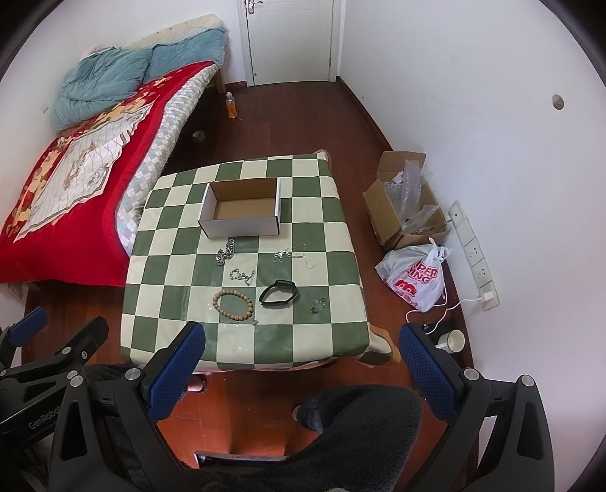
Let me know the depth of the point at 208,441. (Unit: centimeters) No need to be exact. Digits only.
63

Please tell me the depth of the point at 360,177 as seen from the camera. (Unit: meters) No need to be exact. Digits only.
1.24

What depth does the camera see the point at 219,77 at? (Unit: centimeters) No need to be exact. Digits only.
168

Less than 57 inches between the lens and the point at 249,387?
Yep

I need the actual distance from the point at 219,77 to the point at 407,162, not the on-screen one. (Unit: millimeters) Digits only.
2000

